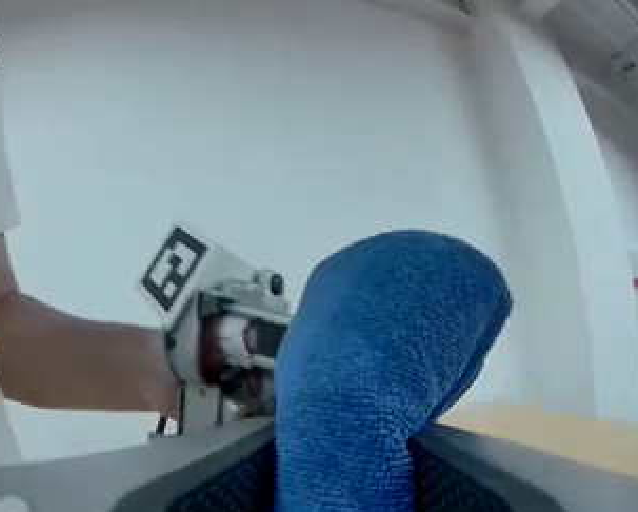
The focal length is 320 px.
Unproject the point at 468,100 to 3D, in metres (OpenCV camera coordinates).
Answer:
(0.663, -0.710, 1.265)

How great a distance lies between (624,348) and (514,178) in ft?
2.787

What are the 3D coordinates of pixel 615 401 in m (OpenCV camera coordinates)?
(1.138, 0.561, 0.865)

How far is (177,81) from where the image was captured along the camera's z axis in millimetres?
999

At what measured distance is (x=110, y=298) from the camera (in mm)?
856

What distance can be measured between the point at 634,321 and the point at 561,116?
92.5 cm

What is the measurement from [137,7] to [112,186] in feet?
2.581

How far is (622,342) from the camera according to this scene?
918 mm

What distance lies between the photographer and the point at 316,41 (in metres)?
1.152

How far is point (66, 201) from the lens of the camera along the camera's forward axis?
86.2cm

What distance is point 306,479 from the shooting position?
0.261 ft

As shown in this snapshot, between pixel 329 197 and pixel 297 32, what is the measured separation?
0.721 m

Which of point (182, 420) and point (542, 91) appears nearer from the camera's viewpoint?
point (182, 420)

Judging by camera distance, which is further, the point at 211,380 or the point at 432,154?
the point at 432,154

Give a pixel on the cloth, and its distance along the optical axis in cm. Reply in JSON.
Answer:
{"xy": [373, 458], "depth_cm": 7.8}

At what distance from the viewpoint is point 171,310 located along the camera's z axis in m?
0.208

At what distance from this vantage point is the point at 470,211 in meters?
1.148

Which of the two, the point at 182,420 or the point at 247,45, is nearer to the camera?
the point at 182,420
